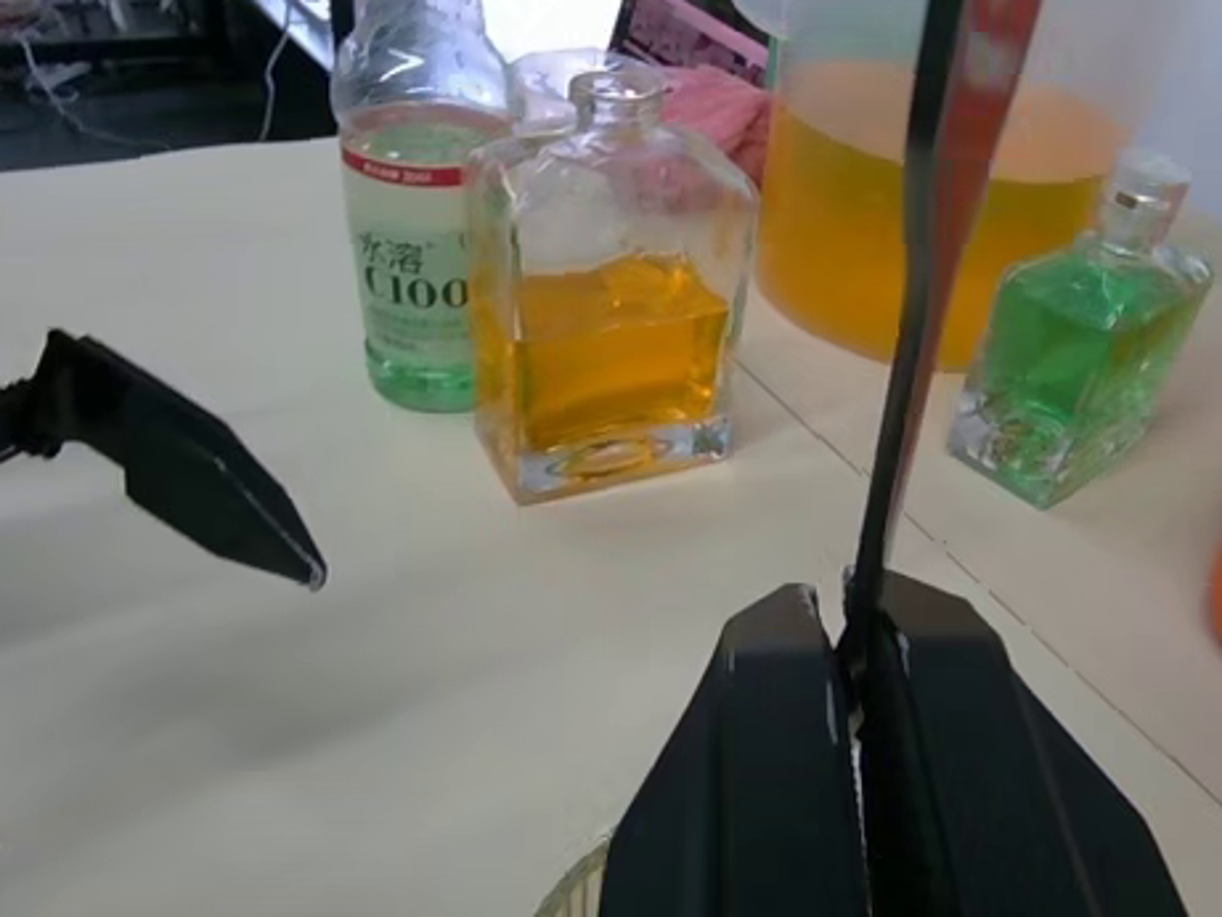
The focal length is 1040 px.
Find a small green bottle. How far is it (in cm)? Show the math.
Location: (1090, 322)
Edges: (1012, 490), (1162, 157)
Size in the image = sqrt((1162 - 1012)^2 + (490 - 157)^2) = 365 px
True size: about 13.8 cm
Depth = focal length * true size / size in the image = 1040 * 13.8 / 365 = 39.3 cm
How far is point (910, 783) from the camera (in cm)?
6.6
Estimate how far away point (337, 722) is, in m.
0.299
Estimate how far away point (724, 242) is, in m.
0.354
